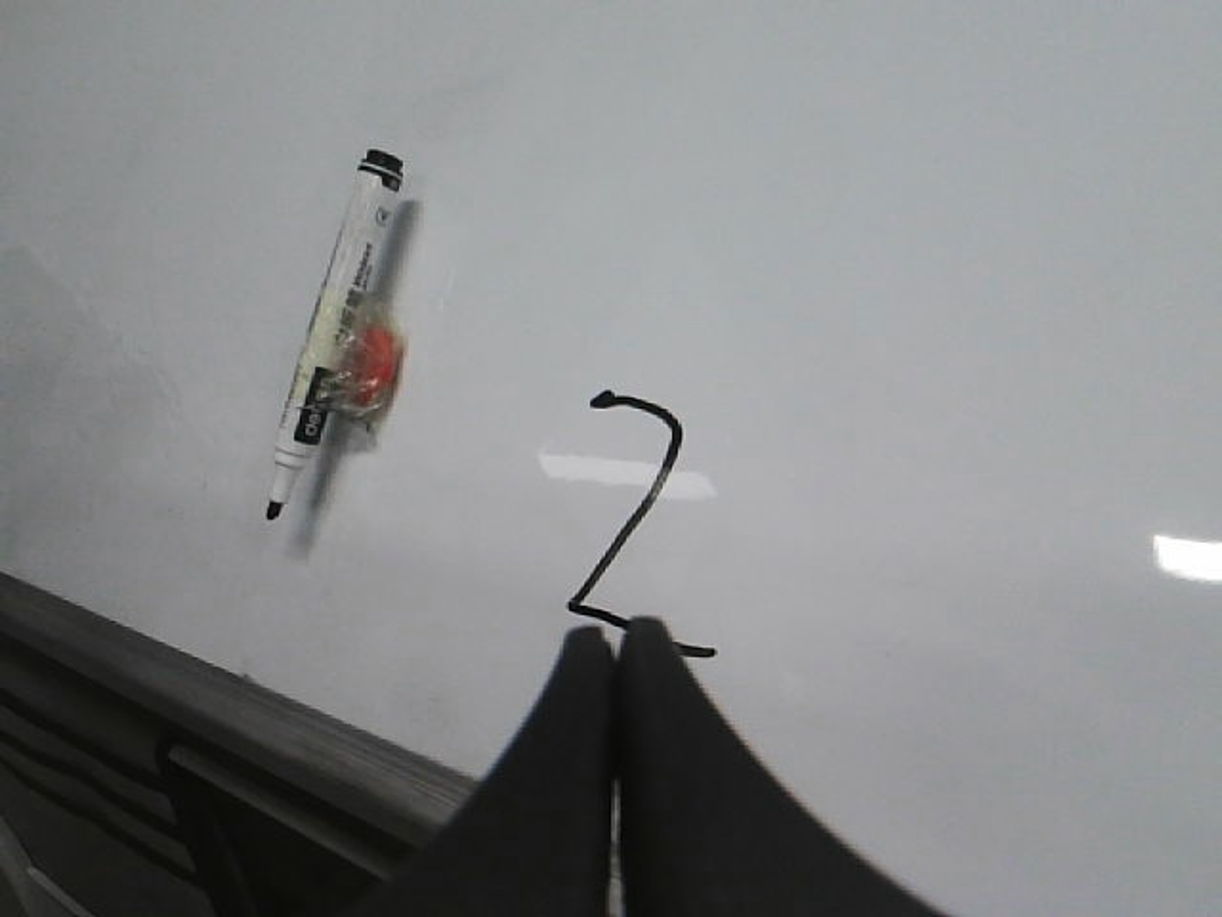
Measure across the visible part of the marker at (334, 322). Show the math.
Real size ≈ 14.3 cm
Edges: (274, 518), (387, 153)
Apparent size = √((387 - 274)² + (518 - 153)²) = 382 px
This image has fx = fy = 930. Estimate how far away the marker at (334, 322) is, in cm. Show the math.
Distance = focal length · real size / apparent size = 930 · 14.3 / 382 = 34.8 cm
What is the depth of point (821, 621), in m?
0.247
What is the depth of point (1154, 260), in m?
0.216
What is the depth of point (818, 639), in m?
0.247
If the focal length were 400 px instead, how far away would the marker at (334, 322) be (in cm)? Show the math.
Distance = focal length · real size / apparent size = 400 · 14.3 / 382 = 15.0 cm
